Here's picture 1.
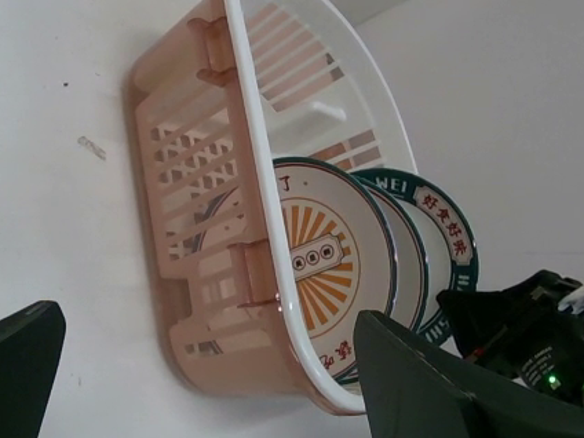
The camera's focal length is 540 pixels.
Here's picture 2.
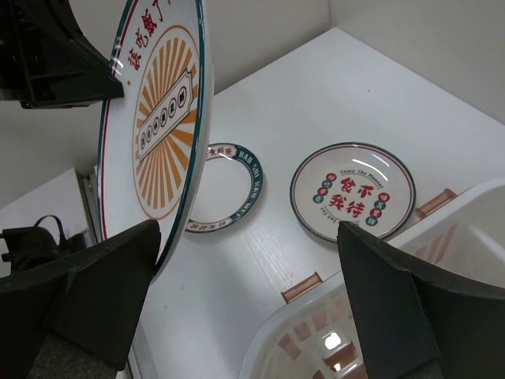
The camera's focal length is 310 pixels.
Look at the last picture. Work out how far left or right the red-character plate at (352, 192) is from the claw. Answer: 0.162 metres right
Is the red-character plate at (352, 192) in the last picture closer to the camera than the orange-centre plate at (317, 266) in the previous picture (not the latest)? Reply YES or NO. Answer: NO
